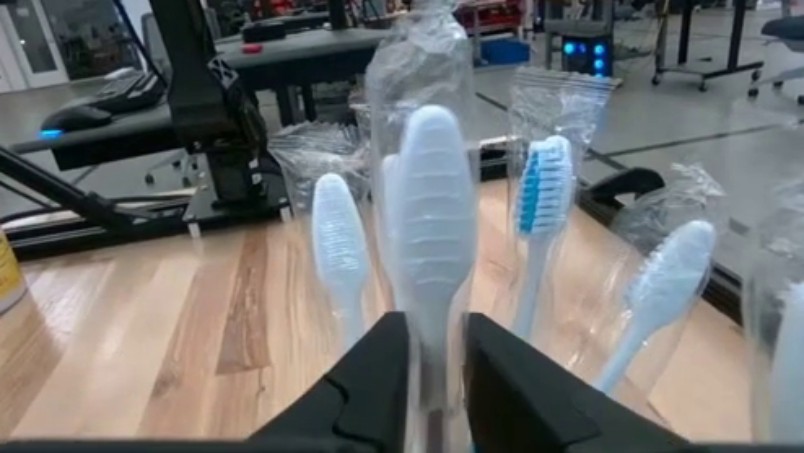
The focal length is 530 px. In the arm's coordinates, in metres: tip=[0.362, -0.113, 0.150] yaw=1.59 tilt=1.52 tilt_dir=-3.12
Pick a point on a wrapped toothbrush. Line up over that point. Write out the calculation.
Wrapped toothbrush: pixel (436, 207)
Going straight down, the gripper lands at: (434, 331)
Gap right in the picture ≈ 0.002 m
Gap up in the picture ≈ -0.005 m (as if seen from straight overhead; perspective puts the point's pixel above the landing spot)
Picture right, in the arm's axes = (cos(yaw), sin(yaw)) = (cos(1.59), sin(1.59)) = (-0.019, 1.000)
Picture up, in the arm's axes = (-sin(yaw), cos(yaw)) = (-1.000, -0.019)
Move = gap right × picture right + gap up × picture up = 0.002 × (-0.019, 1.000) + (-0.005) × (-1.000, -0.019) = (0.005, 0.002) m
Target = tip + move = (0.362, -0.113) + (0.005, 0.002) = (0.367, -0.111) m
Length of the move = √(0.005² + 0.002²) = 0.005 m
Lined up before the move (within 0.02 m)? 0.005 < 0.02, so yes
